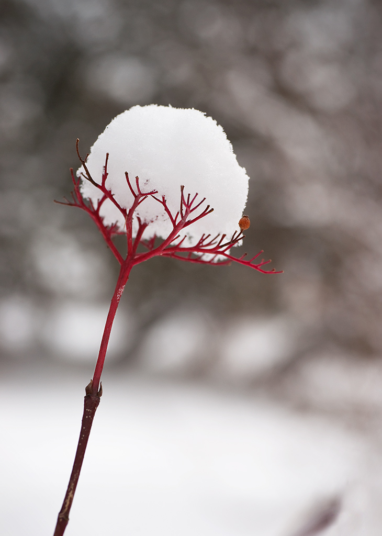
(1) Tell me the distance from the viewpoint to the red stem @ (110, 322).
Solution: Around 5.1 in.
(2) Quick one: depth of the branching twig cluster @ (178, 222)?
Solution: That's 5.5 in.
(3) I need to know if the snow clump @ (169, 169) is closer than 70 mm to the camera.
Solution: no
